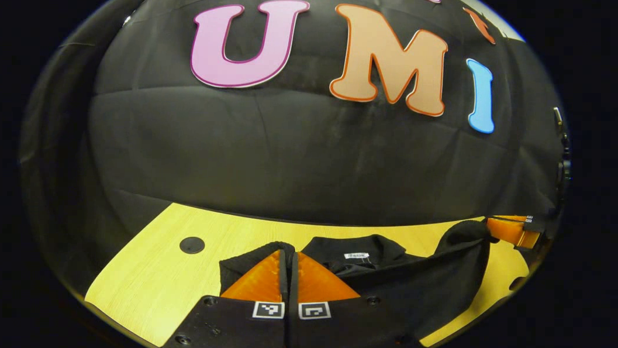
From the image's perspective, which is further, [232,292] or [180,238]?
[180,238]

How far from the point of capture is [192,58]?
29.6 cm

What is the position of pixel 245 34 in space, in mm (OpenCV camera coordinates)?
(-136, -365, 290)

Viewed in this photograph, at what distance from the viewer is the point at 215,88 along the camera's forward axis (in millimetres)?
331

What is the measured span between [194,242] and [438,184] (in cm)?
64.9

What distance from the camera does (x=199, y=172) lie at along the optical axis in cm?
39.2

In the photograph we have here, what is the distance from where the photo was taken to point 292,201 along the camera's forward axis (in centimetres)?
44.3

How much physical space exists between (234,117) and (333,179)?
0.897 feet

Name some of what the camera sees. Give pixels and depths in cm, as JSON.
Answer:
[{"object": "worktop", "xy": [164, 279], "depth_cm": 17.8}]

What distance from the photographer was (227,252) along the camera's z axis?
289mm

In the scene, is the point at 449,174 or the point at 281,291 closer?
the point at 281,291

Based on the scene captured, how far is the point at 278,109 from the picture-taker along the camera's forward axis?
36.1 cm

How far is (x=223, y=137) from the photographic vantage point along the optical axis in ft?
1.216

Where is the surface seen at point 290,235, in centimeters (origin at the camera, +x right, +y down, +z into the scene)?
(-3.8, 15.1, 37.9)

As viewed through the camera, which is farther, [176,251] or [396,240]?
[396,240]

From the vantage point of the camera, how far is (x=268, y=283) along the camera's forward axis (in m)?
0.089

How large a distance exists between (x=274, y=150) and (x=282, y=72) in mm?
193

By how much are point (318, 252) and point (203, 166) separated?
0.335 metres
